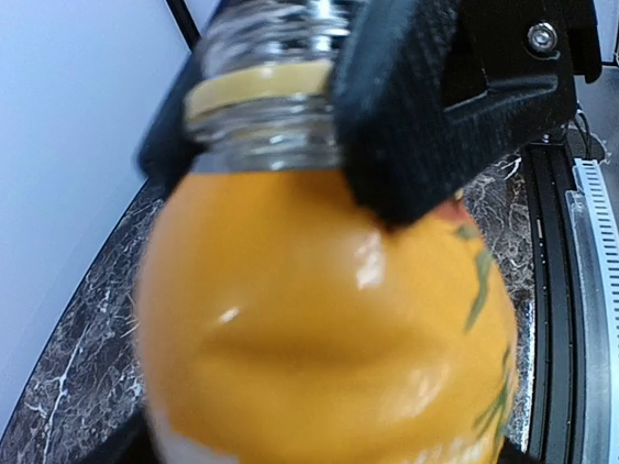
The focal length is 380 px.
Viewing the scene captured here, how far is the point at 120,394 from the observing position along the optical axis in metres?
0.433

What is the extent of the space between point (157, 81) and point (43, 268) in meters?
0.493

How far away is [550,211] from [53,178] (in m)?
0.788

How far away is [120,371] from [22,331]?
23.4cm

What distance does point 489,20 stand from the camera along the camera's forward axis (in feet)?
0.202

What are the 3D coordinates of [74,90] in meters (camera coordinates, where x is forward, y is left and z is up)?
(0.579, 0.442, 0.264)

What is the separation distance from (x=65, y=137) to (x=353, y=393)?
725mm

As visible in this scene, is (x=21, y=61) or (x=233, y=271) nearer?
(x=233, y=271)

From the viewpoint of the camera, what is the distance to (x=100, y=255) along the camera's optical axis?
629 millimetres

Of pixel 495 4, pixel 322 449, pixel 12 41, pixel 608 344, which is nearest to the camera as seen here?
pixel 322 449

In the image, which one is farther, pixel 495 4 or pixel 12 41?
pixel 12 41

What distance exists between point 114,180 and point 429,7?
782mm

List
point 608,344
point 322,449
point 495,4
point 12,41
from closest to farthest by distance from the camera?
point 322,449 < point 495,4 < point 608,344 < point 12,41

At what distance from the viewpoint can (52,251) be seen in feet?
1.854

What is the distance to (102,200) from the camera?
67.0 centimetres

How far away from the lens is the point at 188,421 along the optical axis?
41 millimetres

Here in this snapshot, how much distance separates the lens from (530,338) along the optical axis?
0.345m

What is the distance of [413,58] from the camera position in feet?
0.106

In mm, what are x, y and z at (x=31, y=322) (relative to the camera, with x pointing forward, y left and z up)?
(520, 482, -163)

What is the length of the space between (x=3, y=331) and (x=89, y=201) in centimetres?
29.7

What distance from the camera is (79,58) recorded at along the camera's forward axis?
0.578 meters

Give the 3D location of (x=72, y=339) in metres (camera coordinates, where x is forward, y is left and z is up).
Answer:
(0.517, 0.387, -0.179)
